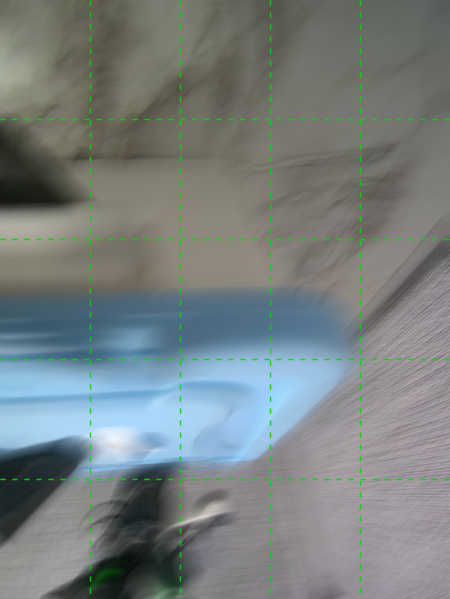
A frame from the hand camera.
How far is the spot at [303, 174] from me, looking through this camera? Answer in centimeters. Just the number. 22.6
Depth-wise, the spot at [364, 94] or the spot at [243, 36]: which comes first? spot at [243, 36]
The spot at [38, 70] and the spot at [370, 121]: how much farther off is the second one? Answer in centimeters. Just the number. 3.7
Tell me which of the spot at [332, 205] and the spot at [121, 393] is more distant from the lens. spot at [332, 205]
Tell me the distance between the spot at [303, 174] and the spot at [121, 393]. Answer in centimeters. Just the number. 21.3
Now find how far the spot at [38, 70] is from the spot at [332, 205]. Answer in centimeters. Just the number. 21.9
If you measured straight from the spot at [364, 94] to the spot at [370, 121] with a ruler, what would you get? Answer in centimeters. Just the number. 1.8
